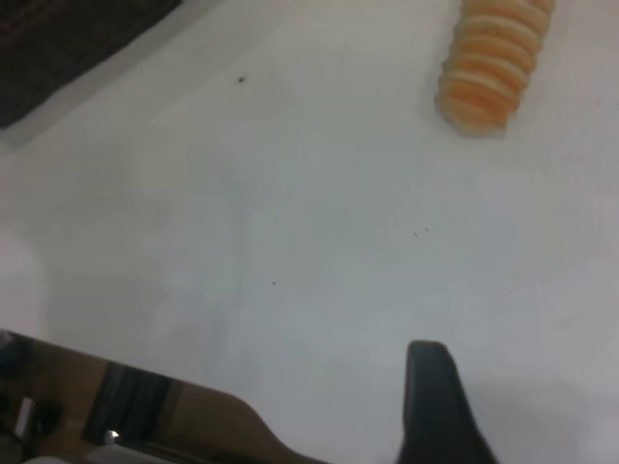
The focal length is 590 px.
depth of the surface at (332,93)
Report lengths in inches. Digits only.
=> 18.9
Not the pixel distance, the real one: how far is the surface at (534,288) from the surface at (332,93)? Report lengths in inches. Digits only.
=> 8.5
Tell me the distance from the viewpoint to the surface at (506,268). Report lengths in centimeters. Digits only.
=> 42.5
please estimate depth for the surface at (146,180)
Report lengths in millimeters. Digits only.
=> 493
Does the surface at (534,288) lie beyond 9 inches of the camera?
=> Yes
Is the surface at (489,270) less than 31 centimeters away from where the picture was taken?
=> No
